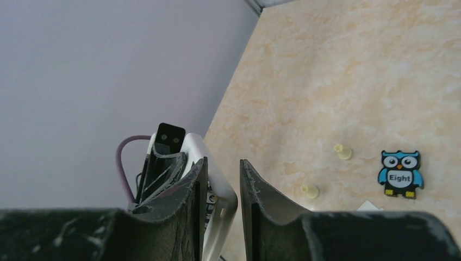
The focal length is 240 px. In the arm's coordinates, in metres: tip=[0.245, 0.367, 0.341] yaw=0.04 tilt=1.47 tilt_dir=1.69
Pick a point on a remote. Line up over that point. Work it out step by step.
Remote: at (217, 190)
Going straight down, the gripper lands at: (366, 233)
Offset right in the image: about -0.002 m
Offset up in the image: about -0.017 m (measured in the arm's xy plane; from this camera angle, the point appears above the landing spot)
Image right, in the arm's axes = (cos(yaw), sin(yaw)) = (cos(0.04), sin(0.04)) = (0.999, 0.040)
Image up, in the arm's axes = (-sin(yaw), cos(yaw)) = (-0.040, 0.999)
Move = offset right * image right + offset up * image up = -0.002 * (0.999, 0.040) + (-0.017) * (-0.040, 0.999) = (-0.001, -0.017) m
Goal = tip + move = (0.245, 0.367) + (-0.001, -0.017) = (0.244, 0.350) m
Distance to move = sqrt((-0.001)^2 + (-0.017)^2) = 0.017 m
Lined up before moving (within 0.02 m)? 0.017 < 0.02, so yes
